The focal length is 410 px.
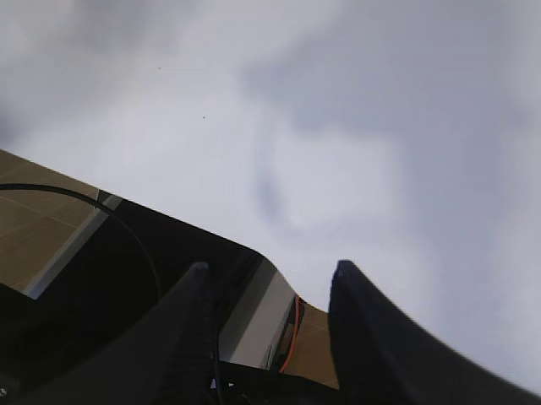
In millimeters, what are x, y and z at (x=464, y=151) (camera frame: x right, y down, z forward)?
(131, -23, 284)

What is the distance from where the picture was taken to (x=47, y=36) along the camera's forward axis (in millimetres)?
316

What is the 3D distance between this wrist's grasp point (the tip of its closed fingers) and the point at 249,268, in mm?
497

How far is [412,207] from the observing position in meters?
0.296

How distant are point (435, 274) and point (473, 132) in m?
0.104

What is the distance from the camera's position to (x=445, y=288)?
30.2 centimetres

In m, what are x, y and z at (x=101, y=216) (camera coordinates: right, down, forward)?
(-0.259, 0.047, 0.632)

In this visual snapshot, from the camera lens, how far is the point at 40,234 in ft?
4.767

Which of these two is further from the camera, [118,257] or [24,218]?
[24,218]

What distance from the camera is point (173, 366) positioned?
0.078 meters

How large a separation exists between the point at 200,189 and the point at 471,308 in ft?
0.710

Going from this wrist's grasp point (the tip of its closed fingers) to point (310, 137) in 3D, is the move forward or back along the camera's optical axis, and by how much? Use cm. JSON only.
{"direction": "forward", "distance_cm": 17.7}

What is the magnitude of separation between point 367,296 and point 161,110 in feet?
0.830

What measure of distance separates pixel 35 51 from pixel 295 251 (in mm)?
251

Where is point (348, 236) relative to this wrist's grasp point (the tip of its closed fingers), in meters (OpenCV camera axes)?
(0.058, 0.012, 0.185)

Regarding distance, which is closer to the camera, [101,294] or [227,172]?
[227,172]

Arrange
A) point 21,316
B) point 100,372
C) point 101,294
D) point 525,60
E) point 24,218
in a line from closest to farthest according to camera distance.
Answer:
point 100,372 < point 525,60 < point 21,316 < point 101,294 < point 24,218

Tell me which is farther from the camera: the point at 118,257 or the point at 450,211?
the point at 118,257

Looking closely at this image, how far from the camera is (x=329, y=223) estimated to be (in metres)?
0.307

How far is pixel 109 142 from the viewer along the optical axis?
1.057 feet

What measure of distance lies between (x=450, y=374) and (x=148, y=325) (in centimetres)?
5.6

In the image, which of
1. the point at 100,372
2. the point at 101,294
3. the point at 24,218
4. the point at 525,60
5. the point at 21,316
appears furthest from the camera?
the point at 24,218

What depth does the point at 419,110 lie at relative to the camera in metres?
0.284

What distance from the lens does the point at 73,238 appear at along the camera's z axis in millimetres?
679

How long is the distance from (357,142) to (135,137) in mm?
166

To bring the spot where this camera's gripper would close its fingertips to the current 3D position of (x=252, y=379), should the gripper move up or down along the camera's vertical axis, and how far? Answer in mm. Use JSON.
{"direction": "down", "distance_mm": 138}

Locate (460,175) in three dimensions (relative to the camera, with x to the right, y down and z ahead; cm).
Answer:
(12.9, -0.7, 28.7)
